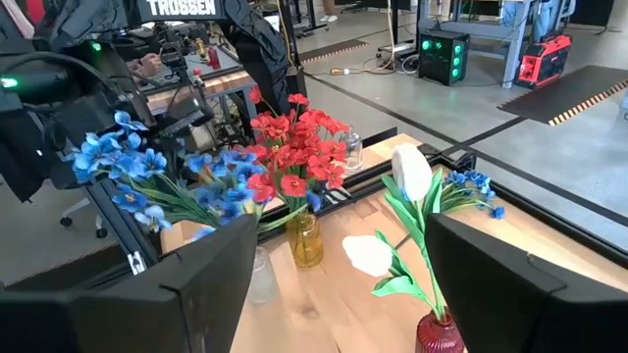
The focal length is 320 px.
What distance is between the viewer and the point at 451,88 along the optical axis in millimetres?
3418

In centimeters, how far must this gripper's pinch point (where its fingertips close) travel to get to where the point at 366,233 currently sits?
59.3

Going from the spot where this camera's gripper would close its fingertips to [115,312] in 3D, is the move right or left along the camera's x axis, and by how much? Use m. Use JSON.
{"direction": "left", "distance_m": 0.036}

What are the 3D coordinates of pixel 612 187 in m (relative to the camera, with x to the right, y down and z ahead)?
(1.796, 0.086, 1.890)

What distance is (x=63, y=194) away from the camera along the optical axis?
2542 mm

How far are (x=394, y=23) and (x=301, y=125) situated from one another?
4420 millimetres

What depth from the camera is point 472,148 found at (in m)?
2.43

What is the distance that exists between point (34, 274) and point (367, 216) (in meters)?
2.11

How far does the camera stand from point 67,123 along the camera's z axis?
0.29 metres

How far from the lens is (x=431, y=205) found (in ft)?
1.08

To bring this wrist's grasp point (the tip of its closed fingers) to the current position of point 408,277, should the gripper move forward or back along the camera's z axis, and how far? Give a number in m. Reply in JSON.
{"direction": "forward", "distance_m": 0.204}

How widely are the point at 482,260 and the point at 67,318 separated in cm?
7.9

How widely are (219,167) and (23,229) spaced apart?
2.67m

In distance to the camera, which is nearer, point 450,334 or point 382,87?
point 450,334

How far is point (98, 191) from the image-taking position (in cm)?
50.3

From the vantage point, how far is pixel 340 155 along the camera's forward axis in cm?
44.4

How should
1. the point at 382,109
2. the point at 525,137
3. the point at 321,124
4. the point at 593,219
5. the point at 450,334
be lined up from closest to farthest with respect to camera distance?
the point at 450,334, the point at 321,124, the point at 593,219, the point at 525,137, the point at 382,109

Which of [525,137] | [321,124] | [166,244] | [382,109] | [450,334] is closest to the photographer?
[450,334]

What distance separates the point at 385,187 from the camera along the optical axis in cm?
79.9

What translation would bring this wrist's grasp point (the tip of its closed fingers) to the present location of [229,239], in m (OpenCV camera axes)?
(-0.032, -0.001, -0.027)

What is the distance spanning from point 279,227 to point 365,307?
0.26 m

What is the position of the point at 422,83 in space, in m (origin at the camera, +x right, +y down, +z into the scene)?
(1.257, -1.028, 3.634)

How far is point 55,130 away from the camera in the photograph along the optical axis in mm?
301

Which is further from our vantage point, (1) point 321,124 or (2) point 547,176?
(2) point 547,176

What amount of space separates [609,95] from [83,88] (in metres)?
3.84

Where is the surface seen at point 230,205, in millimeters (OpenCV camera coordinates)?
(-96, 37, 372)

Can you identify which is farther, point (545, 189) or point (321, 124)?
point (545, 189)
